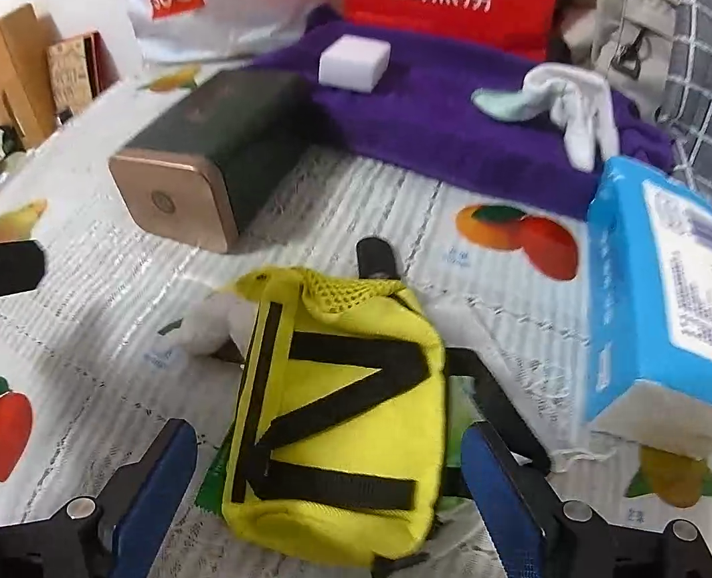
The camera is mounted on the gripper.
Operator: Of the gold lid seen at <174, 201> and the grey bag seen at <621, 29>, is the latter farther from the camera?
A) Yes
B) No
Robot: A
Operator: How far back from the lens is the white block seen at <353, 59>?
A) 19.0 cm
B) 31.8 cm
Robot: B
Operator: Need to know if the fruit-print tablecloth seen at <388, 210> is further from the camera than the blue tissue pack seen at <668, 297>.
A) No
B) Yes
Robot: B
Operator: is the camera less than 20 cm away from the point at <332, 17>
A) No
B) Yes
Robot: A
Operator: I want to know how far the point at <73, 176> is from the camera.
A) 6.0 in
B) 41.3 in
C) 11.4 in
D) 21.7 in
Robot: C
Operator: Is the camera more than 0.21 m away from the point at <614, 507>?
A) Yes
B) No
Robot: B
